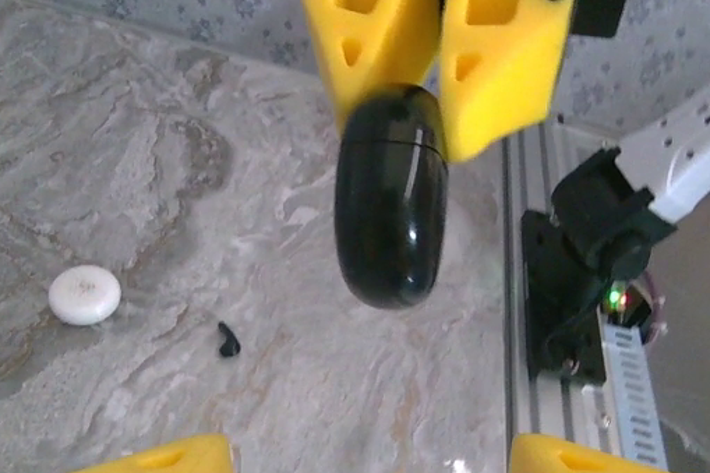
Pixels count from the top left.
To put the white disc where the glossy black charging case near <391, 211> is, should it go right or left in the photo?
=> right
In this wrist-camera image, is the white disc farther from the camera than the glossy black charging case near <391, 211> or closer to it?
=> farther
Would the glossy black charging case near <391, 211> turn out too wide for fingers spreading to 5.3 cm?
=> nope
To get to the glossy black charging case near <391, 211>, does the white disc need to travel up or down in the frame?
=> up
